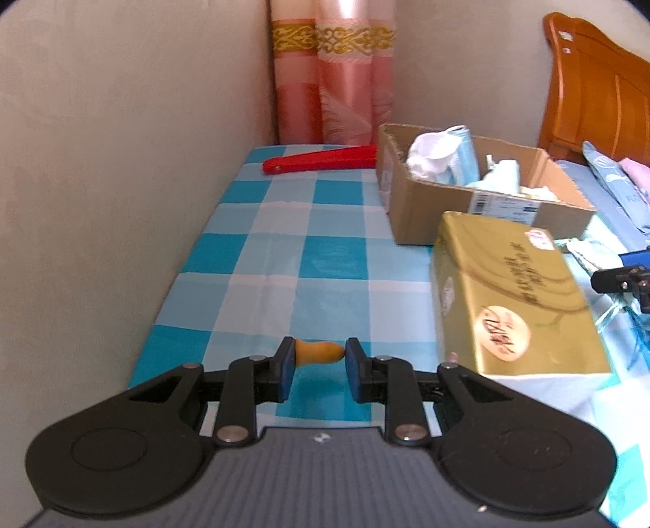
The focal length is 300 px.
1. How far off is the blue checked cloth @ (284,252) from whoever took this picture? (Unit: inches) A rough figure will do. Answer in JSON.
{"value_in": 10}
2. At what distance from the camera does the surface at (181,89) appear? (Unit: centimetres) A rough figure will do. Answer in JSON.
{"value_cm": 22}
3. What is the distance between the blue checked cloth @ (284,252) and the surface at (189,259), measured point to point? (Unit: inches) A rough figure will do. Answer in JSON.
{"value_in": 4}
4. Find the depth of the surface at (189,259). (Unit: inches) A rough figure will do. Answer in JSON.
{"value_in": 10}
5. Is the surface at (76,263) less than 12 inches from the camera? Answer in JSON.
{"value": true}
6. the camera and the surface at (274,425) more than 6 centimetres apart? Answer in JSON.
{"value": true}
